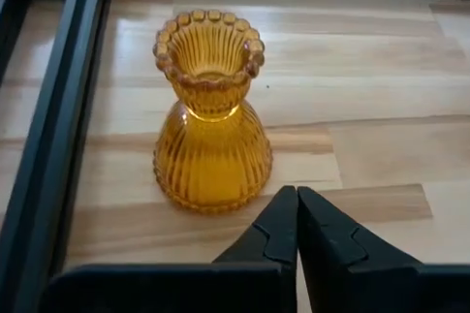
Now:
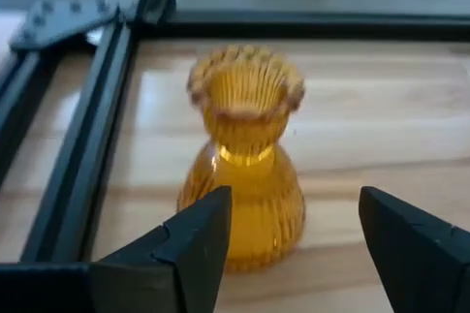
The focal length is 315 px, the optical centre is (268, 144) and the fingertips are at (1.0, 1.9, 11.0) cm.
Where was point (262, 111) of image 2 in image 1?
[224, 76]
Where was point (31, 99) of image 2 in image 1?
[3, 46]
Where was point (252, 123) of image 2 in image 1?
[211, 90]
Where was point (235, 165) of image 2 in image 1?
[202, 121]
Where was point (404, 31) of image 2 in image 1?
out of view
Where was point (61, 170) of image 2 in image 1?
[39, 123]
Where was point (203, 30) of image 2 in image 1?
out of view
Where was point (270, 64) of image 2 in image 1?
[235, 28]
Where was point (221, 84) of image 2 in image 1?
[187, 48]
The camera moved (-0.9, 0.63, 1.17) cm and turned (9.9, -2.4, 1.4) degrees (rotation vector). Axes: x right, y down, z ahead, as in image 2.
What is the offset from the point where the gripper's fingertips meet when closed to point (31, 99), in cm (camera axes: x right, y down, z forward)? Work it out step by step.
In image 1: (3, 46)
Lens distortion: small
Without the rotation = (3, 46) rotated by (-9.9, 2.4, -1.4) degrees = (32, 111)
Disparity in y = 111 − 99 = 12 px
Pixels from centre = 111 − 144 = -33 px
Depth = (focal length × move down − pixels from centre × move ahead) / disparity = (315 × 0.63 − (-33) × 1.17) / 12 = (198.45 − (-38.61)) / 12 = 237.06 / 12 = 19.8 cm
Right of the camera ≈ -15.1 cm
Down from the camera ≈ -2.9 cm
Offset = (right, down, depth) − fingertips = (-15.1, -2.9, 19.8) − (1.0, 1.9, 11.0) = (-16.1, -4.8, 8.8) cm
If I closed now, would that point be between the fingertips? no
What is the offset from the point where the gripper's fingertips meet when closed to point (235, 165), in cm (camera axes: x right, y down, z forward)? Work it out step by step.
In image 1: (202, 121)
Lens distortion: small
Without the rotation = (202, 121) rotated by (-9.9, 2.4, -1.4) degrees = (216, 177)
Disparity in x = 216 − 235 = -19 px
Pixels from centre = 216 − 268 = -52 px
Depth = (focal length × move right − pixels from centre × move ahead) / disparity = (315 × (-0.9) − (-52) × 1.17) / (-19) = (-283.5 − (-60.84)) / (-19) = -222.66 / (-19) = 11.7 cm
Right of the camera = (x − centre x) × depth / focal length = (235 − 268) × 11.7 / 315 = -1.2 cm
Down from the camera = (y − centre y) × depth / focal length = (165 − 144) × 11.7 / 315 = 0.8 cm
Offset = (right, down, depth) − fingertips = (-1.2, 0.8, 11.7) − (1.0, 1.9, 11.0) = (-2.2, -1.1, 0.7) cm
If I closed now, would that point be between the fingertips? maybe
